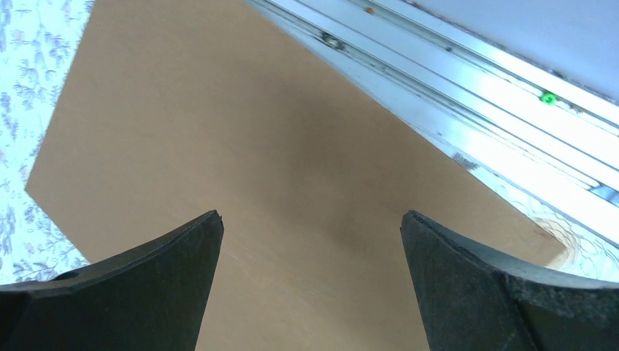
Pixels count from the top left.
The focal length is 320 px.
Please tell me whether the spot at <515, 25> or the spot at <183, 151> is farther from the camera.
the spot at <183, 151>
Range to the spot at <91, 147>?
308 mm
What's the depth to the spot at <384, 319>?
229 mm
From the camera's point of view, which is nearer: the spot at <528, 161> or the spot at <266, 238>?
the spot at <528, 161>
